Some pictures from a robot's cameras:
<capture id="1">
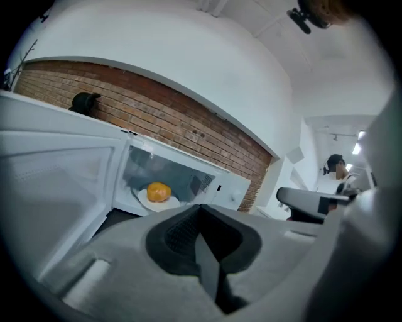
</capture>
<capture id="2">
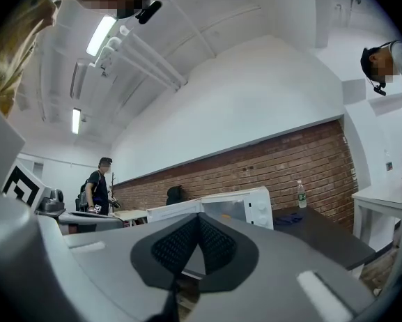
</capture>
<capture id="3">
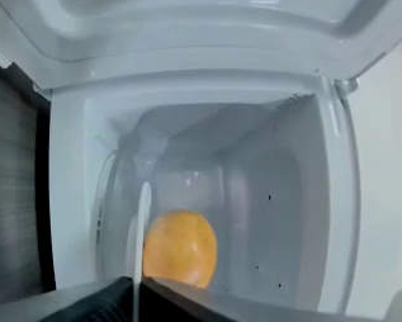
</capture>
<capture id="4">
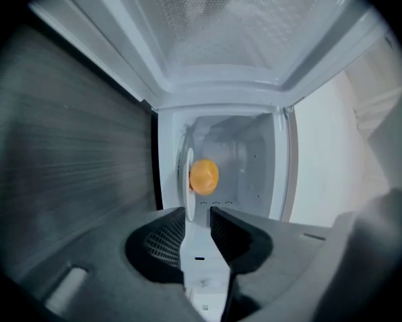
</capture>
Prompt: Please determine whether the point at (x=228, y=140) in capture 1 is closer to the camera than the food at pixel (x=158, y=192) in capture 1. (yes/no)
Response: No

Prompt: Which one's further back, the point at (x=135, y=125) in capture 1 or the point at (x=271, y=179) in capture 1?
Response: Farther: the point at (x=271, y=179) in capture 1

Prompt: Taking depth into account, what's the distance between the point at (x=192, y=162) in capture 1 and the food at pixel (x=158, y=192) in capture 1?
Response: I get 14.9 cm.

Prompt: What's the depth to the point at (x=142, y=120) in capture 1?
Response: It's about 60.8 cm away.

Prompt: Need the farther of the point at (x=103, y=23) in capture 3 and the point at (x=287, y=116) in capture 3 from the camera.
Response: The point at (x=287, y=116) in capture 3, it's more distant.

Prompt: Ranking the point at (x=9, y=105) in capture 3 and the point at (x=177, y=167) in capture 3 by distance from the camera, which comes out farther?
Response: That's the point at (x=177, y=167) in capture 3.

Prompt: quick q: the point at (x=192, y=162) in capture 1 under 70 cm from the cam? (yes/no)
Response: Yes

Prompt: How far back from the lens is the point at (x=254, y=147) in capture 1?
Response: It's about 102.8 cm away.

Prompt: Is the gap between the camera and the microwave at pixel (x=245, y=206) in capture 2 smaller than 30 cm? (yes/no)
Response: No

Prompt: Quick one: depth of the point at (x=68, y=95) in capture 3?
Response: 11.6 cm or so.

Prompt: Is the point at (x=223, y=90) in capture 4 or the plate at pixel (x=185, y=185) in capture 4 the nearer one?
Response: The point at (x=223, y=90) in capture 4 is nearer.

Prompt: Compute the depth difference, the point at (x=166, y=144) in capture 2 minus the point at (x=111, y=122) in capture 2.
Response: Estimated -101.5 cm.

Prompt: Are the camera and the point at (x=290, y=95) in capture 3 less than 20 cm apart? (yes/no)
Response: Yes

